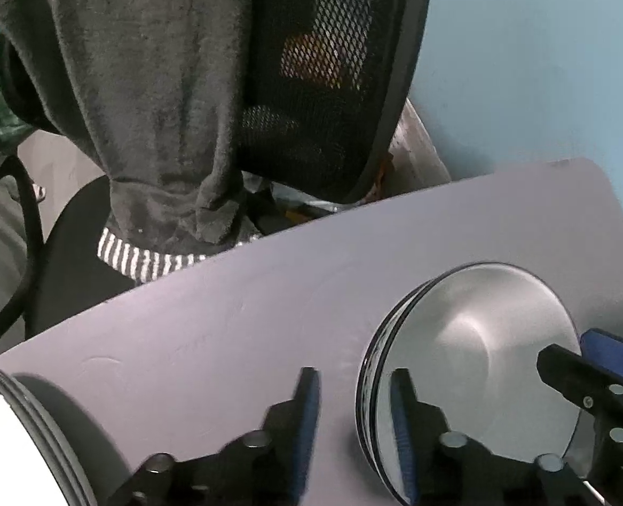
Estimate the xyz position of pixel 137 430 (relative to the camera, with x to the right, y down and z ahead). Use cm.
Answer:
(-11.0, 10.1, 15.6)

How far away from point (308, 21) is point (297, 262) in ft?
0.53

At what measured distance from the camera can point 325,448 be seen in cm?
16.3

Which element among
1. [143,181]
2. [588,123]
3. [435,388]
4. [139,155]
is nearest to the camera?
[435,388]

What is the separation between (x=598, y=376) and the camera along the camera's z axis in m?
0.08

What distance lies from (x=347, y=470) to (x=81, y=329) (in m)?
0.19

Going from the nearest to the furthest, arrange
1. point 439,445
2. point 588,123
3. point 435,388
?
point 439,445 → point 435,388 → point 588,123

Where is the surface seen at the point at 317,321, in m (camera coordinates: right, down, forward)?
(0.003, 0.038, 0.178)

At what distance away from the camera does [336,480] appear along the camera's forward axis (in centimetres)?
15.8

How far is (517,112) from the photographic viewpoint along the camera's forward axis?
1.071 ft

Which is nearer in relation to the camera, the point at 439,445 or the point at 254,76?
the point at 439,445

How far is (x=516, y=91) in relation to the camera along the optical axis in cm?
31.1

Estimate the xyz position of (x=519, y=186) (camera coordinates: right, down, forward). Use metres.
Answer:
(0.154, -0.055, 0.209)

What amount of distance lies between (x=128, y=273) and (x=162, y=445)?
28.2 centimetres

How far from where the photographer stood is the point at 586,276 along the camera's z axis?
20.0 cm

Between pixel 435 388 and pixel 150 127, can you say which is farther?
pixel 150 127

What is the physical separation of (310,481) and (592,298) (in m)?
0.26

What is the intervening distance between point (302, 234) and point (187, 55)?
6.90 inches

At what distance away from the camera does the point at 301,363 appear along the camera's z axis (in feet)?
0.57

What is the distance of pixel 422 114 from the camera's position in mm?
542

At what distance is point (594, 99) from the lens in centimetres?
20.7

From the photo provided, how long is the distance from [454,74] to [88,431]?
1.911ft

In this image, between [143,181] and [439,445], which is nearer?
[439,445]
